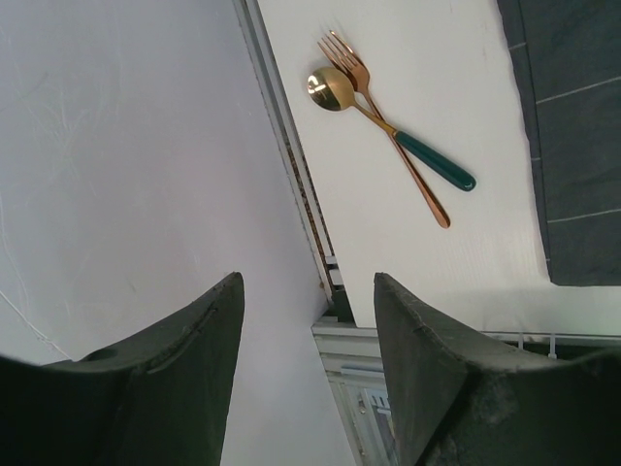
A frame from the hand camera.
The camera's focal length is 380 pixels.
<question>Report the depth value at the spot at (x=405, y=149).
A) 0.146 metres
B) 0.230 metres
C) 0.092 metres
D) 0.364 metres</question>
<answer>D) 0.364 metres</answer>
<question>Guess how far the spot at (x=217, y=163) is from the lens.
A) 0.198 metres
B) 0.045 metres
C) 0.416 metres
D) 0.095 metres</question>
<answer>C) 0.416 metres</answer>
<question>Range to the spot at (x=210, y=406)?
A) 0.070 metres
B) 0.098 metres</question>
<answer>B) 0.098 metres</answer>
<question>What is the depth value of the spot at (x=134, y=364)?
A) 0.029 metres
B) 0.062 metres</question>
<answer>B) 0.062 metres</answer>
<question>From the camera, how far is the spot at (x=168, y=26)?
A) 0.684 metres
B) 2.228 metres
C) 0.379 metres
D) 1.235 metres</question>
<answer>C) 0.379 metres</answer>
